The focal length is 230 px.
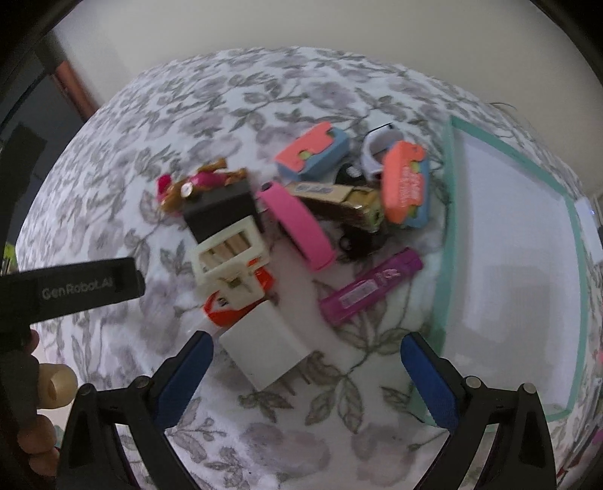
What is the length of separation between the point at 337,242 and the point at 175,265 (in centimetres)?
13.7

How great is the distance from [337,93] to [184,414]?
15.06 inches

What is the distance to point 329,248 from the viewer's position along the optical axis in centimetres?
14.0

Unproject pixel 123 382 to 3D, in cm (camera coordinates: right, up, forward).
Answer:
(-16.8, -10.8, 14.3)

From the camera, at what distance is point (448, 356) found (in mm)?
140

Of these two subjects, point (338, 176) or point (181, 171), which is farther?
point (181, 171)

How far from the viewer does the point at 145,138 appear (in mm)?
246

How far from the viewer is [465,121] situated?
0.586ft

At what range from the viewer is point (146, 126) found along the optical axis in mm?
259

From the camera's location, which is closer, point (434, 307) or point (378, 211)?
point (378, 211)

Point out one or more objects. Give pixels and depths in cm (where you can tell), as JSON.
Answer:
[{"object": "black box", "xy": [222, 211], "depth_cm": 14.7}, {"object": "purple tube", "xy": [371, 288], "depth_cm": 15.2}, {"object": "pink band", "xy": [298, 226]}, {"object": "white block", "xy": [270, 349], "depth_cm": 12.9}]

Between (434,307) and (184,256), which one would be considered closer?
(434,307)

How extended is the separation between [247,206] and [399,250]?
11.8 centimetres

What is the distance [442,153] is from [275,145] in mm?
182

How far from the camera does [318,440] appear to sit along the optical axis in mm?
129

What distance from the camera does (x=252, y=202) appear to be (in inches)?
5.93

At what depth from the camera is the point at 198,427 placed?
0.133m

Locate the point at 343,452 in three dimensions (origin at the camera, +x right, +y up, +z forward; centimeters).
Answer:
(2.7, -13.3, 12.4)
